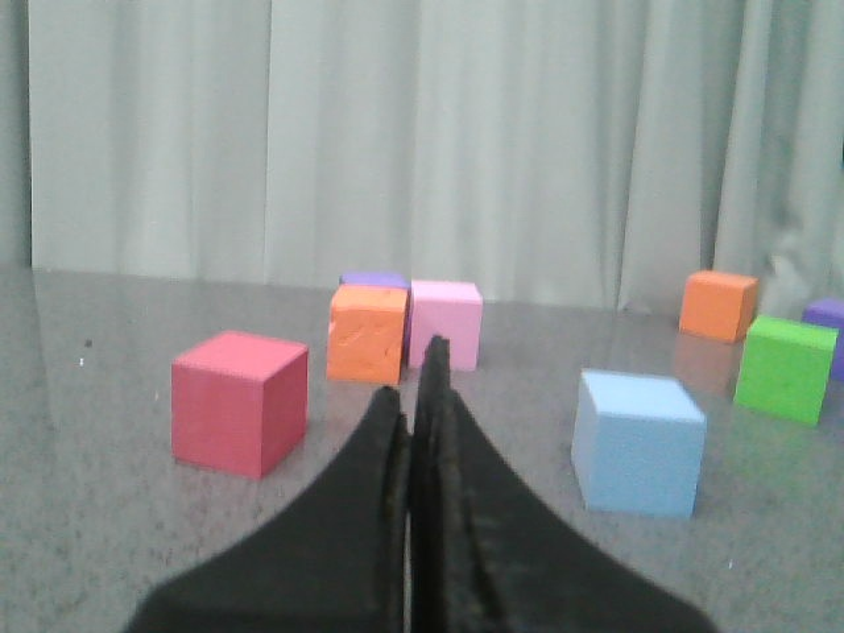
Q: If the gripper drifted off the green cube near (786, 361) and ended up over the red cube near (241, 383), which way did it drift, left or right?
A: Left
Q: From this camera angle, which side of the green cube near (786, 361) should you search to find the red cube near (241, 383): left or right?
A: Left
